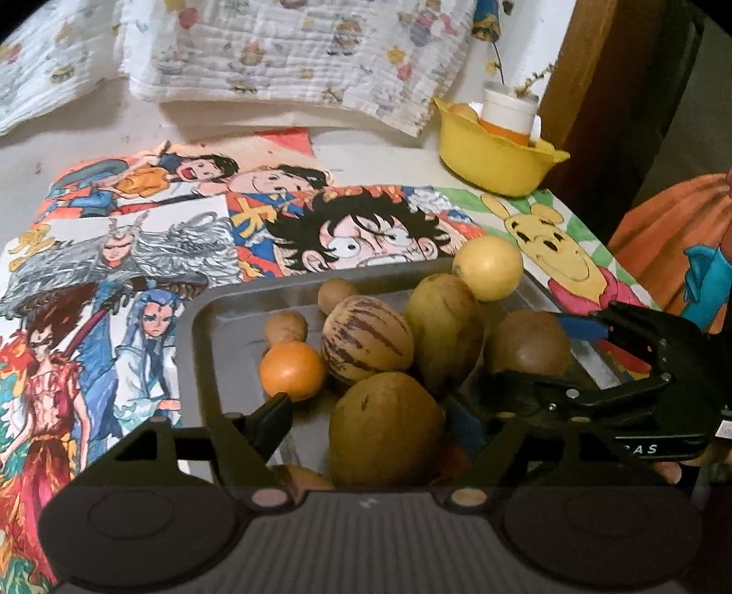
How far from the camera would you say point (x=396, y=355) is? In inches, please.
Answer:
about 6.8 in
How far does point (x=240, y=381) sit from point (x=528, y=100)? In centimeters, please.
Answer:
about 48.0 cm
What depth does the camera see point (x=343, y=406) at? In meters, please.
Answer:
about 0.140 m
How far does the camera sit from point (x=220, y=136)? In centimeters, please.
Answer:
about 37.9 cm
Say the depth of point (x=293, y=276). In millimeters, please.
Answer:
about 236 mm
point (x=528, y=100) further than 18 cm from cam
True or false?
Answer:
true
